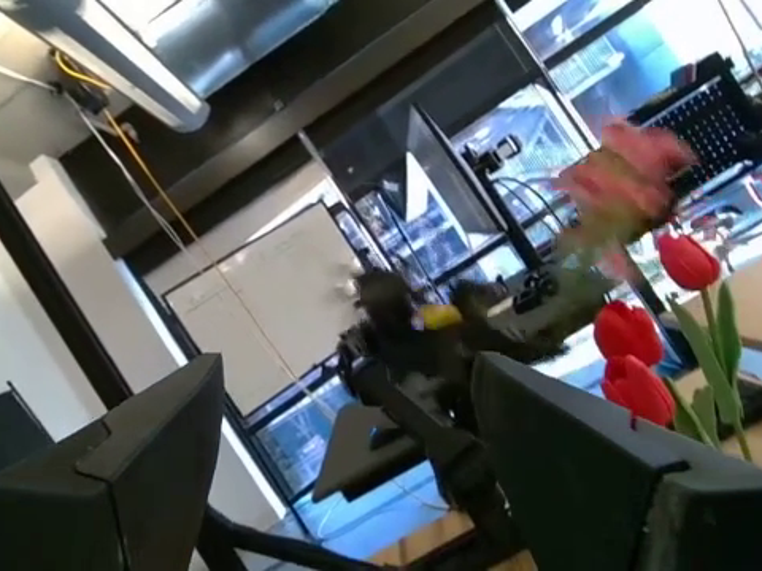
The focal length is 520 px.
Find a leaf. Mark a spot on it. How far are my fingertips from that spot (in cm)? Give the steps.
Where the fingertips would meet: at (356, 374), depth ≈ 10.9 cm
Leaf: at (729, 406), depth ≈ 37.9 cm
Forward = object depth - fingertip depth = 37.9 - 10.9 = 27.0 cm
Right of the fingertips ≈ 30.3 cm
Down from the fingertips ≈ 7.1 cm
Straight-line distance = sqrt(forward^2 + right^2 + down^2) = sqrt(27.0^2 + 30.3^2 + 7.1^2) = 41.2 cm
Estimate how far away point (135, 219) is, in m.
3.464
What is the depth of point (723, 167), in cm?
202.8
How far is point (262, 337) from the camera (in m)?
3.286
